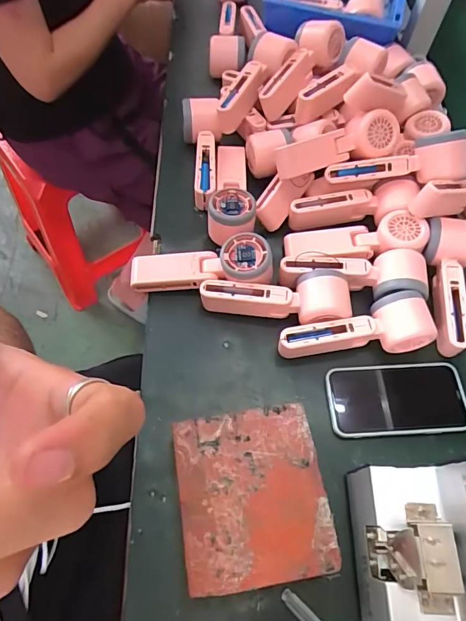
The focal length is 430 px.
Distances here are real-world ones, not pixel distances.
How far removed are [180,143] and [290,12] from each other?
25.7 centimetres

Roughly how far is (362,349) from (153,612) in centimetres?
32.7

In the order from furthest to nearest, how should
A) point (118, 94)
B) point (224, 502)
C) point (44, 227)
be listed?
point (44, 227) → point (118, 94) → point (224, 502)

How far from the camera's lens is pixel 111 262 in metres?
1.167

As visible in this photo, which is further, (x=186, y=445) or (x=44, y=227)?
(x=44, y=227)

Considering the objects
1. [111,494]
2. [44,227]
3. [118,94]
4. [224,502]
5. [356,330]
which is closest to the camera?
[224,502]

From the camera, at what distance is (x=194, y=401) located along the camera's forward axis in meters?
0.465

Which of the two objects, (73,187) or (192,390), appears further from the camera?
(73,187)

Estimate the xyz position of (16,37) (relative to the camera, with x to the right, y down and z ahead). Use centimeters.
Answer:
(-31.5, -39.7, 61.4)

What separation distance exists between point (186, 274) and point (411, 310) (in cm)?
25.2

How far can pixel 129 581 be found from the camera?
0.381m

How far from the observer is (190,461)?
0.396 m

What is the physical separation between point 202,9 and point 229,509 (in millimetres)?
789

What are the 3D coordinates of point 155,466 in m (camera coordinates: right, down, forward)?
(-0.079, 0.158, 0.432)

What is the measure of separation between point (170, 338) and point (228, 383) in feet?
0.279

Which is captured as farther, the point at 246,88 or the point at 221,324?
the point at 246,88

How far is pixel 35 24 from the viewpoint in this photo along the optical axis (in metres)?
0.610

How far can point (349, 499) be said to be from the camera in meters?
0.408

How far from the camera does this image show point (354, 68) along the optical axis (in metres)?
0.560

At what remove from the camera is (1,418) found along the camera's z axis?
6.94 inches

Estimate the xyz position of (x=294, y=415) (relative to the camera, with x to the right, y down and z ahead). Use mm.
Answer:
(60, 102, 418)

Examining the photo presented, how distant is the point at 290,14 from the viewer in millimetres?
646

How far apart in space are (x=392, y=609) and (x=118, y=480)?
34.5 centimetres
